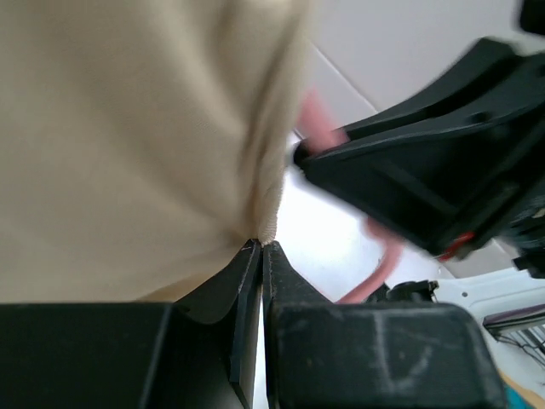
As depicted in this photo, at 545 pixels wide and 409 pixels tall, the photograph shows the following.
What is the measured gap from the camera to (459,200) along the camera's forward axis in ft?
0.52

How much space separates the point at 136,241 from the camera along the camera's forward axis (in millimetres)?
170

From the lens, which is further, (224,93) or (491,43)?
(491,43)

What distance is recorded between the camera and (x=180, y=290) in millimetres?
182

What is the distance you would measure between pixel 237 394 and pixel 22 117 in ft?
0.48

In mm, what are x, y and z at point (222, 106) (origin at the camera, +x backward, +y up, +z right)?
(-141, 44, -22)

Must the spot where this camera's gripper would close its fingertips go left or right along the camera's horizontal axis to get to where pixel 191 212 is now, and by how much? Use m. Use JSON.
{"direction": "left", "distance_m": 0.036}

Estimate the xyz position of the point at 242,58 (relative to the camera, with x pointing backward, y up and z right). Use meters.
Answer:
(-0.132, 0.060, -0.013)

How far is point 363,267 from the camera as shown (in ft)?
2.11

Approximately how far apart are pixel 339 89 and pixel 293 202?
0.899 feet

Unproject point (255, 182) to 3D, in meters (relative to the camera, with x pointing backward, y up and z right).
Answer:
(-0.153, 0.012, -0.009)

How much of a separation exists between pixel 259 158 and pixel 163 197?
5.4 cm

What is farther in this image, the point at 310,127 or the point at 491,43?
the point at 491,43

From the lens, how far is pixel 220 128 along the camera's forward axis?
0.14 meters

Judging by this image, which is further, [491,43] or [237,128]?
[491,43]

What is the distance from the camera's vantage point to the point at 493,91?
0.15m

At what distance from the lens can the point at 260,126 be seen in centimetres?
14.1

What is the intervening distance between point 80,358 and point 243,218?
5.22 inches

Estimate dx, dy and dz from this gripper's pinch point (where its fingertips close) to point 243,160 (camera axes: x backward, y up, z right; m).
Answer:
(-0.001, 0.038, -0.008)

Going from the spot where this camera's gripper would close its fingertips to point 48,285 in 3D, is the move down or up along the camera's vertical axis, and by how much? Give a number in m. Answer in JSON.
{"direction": "down", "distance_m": 0.023}

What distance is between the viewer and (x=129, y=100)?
0.14 metres

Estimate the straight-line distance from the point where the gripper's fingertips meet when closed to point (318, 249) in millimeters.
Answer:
471

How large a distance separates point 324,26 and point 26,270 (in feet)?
2.24

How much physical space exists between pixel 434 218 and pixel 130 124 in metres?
0.15

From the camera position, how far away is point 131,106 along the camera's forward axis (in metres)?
0.14
